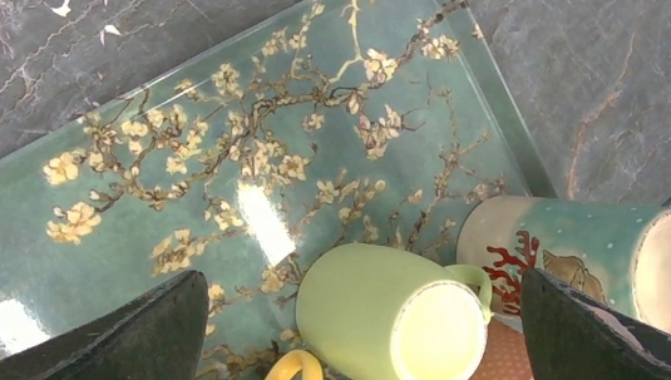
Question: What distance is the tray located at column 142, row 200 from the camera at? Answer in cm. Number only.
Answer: 30.7

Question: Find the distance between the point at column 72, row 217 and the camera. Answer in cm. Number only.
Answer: 29.3

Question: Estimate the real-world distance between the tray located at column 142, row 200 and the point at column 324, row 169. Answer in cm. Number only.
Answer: 11.0

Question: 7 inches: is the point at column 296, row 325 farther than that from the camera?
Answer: yes

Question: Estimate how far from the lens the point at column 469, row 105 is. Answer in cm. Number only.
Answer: 39.7

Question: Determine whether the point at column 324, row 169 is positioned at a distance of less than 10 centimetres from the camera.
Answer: no

